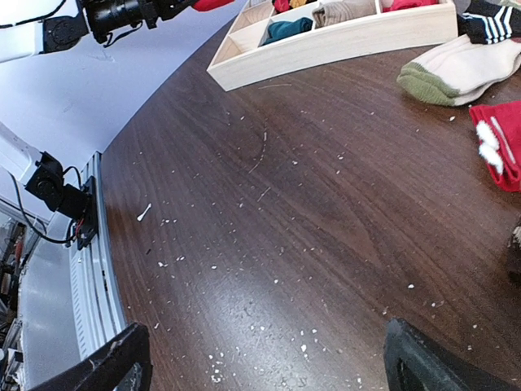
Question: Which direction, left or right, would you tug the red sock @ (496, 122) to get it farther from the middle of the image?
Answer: Right.

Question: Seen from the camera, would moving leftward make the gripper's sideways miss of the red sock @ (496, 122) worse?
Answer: Yes.

